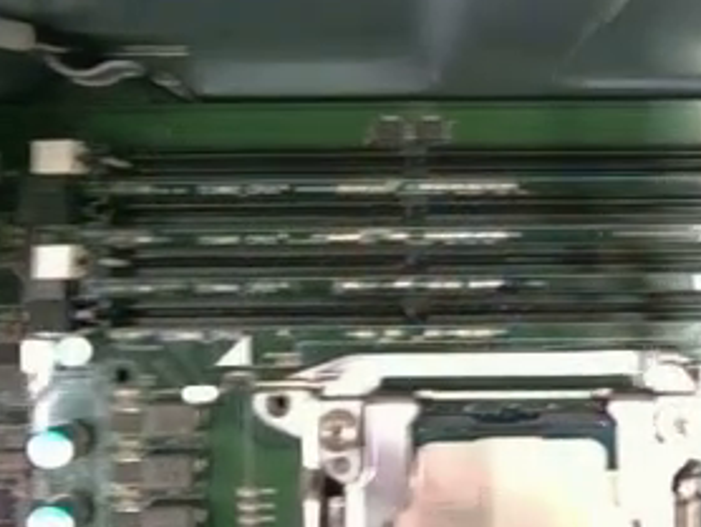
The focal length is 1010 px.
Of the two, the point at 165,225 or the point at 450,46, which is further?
the point at 165,225

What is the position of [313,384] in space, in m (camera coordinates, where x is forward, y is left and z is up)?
(0.207, 0.007, -0.025)

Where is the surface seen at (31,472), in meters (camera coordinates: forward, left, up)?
(0.209, 0.065, -0.043)

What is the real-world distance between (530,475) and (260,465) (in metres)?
0.055

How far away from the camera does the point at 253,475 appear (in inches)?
8.21

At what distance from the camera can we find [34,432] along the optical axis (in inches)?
8.24

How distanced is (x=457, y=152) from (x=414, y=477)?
67 mm

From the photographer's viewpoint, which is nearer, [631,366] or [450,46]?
[450,46]

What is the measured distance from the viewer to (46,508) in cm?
20.1

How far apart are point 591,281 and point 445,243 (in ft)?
0.103

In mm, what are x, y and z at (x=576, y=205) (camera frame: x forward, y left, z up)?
(207, -47, 12)

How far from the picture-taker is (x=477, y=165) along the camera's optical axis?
0.681ft

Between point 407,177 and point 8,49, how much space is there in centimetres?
8.1

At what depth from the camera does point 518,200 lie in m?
0.207

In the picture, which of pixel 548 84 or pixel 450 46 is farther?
pixel 548 84

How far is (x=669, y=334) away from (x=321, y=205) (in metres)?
0.077

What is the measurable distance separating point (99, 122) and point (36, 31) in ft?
0.126

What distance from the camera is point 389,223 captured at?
208mm

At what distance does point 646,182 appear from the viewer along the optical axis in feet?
0.677

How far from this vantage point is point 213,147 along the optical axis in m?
0.209

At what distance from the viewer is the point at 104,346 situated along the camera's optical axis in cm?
21.0
